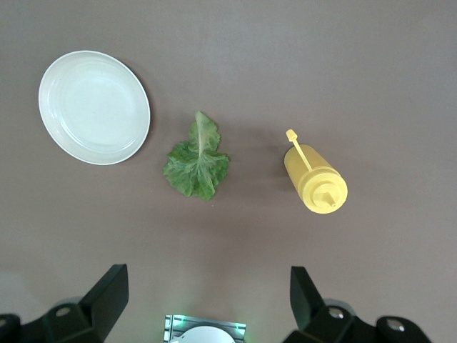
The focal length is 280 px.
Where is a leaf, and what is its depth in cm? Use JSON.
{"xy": [196, 168], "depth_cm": 52.2}
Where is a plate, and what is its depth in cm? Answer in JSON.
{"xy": [94, 105], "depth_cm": 50.3}
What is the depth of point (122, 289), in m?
0.144
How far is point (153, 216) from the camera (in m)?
0.581
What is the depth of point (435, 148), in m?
0.515
